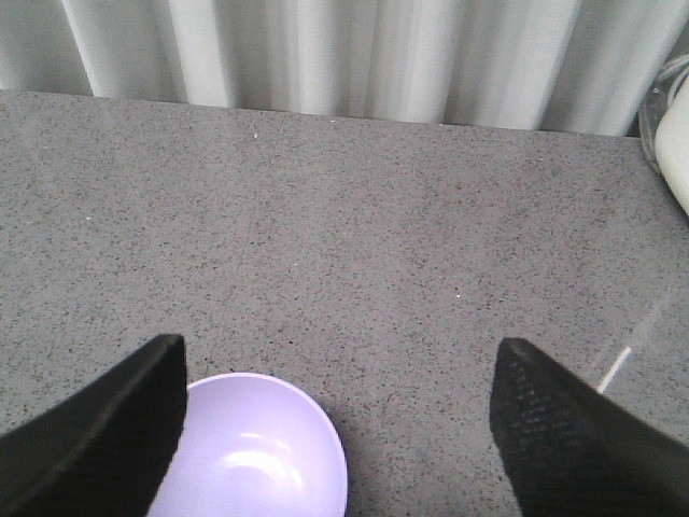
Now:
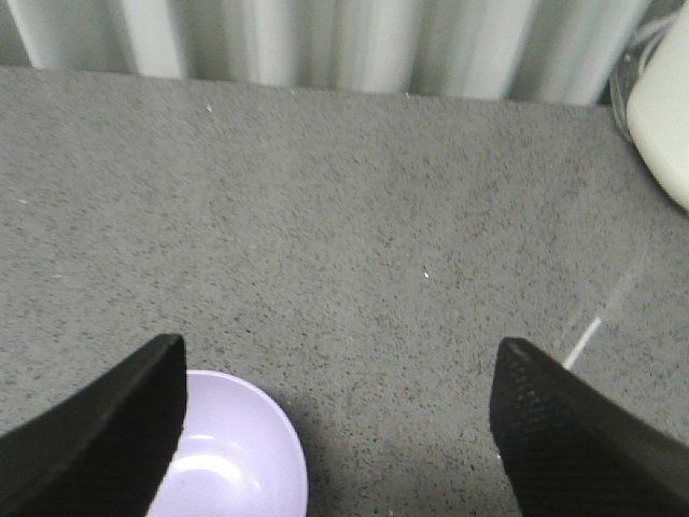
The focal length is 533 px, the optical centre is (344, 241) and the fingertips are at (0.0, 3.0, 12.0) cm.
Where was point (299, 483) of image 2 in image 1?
[340, 483]
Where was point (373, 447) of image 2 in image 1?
[406, 455]
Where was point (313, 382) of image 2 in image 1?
[351, 392]
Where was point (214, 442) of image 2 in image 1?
[261, 440]
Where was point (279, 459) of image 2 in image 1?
[321, 459]
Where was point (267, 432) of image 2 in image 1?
[310, 433]
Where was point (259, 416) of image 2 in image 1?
[304, 417]
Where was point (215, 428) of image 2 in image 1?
[262, 427]
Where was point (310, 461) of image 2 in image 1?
[348, 464]
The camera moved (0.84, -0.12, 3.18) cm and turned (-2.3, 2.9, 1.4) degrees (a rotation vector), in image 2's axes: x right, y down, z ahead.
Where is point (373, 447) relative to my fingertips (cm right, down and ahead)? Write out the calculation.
Same point in image 1: (406, 455)
Lens distortion: small
Corrected for the turn = (406, 455) rotated by (2.3, -2.9, -1.4) degrees = (383, 428)
Parallax in y = 428 − 447 = -19 px
Pixels from centre = 428 − 241 = 187 px
Depth = (focal length × move down − pixels from centre × move ahead) / parallax = (533 × (-0.12) − 187 × 3.18) / (-19) = (-63.96 − 594.66) / (-19) = -658.62 / (-19) = 34.7 cm
Right of the camera = (x − centre x) × depth / focal length = (373 − 344) × 34.7 / 533 = 1.9 cm
Down from the camera = (y − centre y) × depth / focal length = (447 − 241) × 34.7 / 533 = 13.4 cm
Offset = (right, down, depth) − fingertips = (1.9, 13.4, 34.7) − (0.0, 3.0, 12.0) = (1.9, 10.4, 22.7) cm
Would closing now pinch that exact spot? no
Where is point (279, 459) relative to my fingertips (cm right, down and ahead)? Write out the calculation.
Same point in image 1: (321, 459)
Lens distortion: small
Corrected for the turn = (321, 459) rotated by (2.3, -2.9, -1.4) degrees = (299, 436)
Parallax in y = 436 − 459 = -23 px
Pixels from centre = 436 − 241 = 195 px
Depth = (focal length × move down − pixels from centre × move ahead) / parallax = (533 × (-0.12) − 195 × 3.18) / (-23) = (-63.96 − 620.1) / (-23) = -684.06 / (-23) = 29.7 cm
Right of the camera = (x − centre x) × depth / focal length = (279 − 344) × 29.7 / 533 = -3.6 cm
Down from the camera = (y − centre y) × depth / focal length = (459 − 241) × 29.7 / 533 = 12.1 cm
Offset = (right, down, depth) − fingertips = (-3.6, 12.1, 29.7) − (0.0, 3.0, 12.0) = (-3.6, 9.1, 17.7) cm
Would closing now pinch that exact spot? no
